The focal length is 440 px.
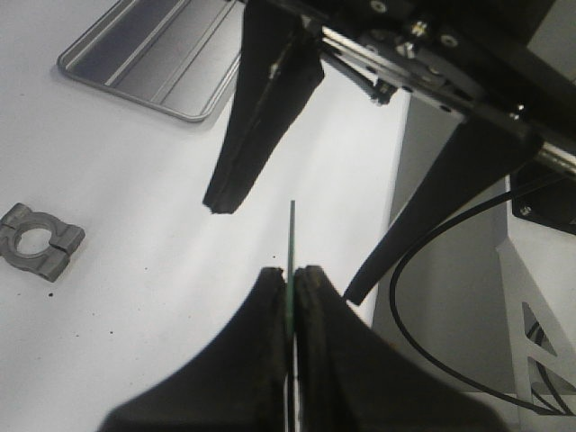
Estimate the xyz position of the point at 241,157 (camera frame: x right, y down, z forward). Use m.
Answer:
(-0.018, -0.015, 0.166)

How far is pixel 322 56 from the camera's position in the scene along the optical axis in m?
0.172

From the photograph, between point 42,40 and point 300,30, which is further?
point 42,40

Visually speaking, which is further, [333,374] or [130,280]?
[130,280]

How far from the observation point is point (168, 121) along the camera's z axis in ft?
1.305

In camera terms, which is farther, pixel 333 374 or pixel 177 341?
pixel 177 341

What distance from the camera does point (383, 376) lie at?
2.61 inches

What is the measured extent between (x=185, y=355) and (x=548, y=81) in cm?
25.1

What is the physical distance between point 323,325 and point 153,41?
43.4 centimetres

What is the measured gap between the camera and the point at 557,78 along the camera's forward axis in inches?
5.25

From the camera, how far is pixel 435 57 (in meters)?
0.145

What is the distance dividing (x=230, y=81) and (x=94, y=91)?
12.6 cm

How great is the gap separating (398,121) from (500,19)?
335 mm

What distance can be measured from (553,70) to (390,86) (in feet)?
0.197

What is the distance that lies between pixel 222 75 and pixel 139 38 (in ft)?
0.306

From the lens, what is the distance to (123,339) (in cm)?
28.5

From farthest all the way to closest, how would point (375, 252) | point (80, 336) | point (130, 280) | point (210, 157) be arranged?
1. point (210, 157)
2. point (130, 280)
3. point (80, 336)
4. point (375, 252)

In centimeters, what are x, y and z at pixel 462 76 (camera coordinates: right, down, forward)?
(5.6, -3.9, 14.4)

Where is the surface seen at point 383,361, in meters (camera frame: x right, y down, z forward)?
(0.015, 0.027, 0.072)

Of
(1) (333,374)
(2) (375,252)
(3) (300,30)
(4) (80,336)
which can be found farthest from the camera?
(4) (80,336)

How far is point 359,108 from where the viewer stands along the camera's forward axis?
46.1 cm

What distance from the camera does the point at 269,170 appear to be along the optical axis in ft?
1.279

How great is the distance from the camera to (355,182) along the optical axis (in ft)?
1.315
